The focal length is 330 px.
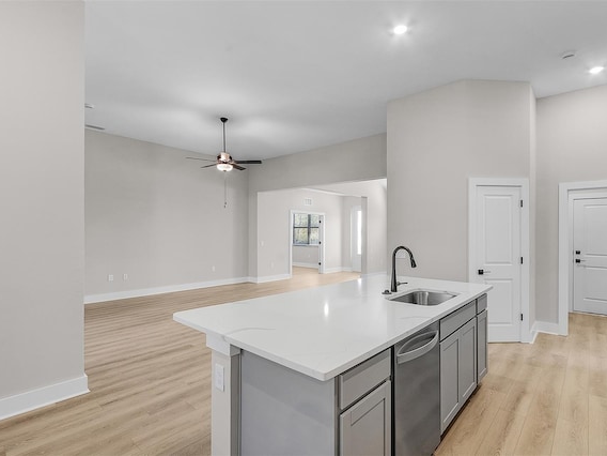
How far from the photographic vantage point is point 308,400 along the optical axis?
1320 millimetres

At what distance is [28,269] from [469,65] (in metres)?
4.67

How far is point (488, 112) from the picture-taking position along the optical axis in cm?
405

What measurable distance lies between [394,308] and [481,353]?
1.31 meters

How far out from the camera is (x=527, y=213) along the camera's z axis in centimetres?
401

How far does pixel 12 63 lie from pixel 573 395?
515 centimetres

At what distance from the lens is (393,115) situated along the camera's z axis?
15.5ft

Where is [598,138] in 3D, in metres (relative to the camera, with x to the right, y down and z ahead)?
(3.74, -1.13, 4.02)

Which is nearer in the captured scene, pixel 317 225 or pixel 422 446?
pixel 422 446

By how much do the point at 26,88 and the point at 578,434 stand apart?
4.72 meters

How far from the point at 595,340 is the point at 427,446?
3658mm

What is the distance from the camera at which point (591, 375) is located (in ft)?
10.1

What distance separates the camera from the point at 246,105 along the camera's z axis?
16.4 ft

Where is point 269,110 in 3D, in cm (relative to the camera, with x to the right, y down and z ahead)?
(-52, -184, 522)

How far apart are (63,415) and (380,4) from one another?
4073mm

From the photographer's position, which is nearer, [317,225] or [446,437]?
[446,437]

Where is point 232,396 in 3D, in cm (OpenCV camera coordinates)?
(-34, 82, 164)

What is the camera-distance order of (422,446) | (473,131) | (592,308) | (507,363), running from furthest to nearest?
(592,308) > (473,131) > (507,363) > (422,446)

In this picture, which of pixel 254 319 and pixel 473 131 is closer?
pixel 254 319

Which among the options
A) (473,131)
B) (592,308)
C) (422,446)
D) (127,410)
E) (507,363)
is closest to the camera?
(422,446)

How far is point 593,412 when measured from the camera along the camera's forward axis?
96.2 inches

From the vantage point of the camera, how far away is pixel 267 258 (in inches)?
365

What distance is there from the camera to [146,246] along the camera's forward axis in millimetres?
7143
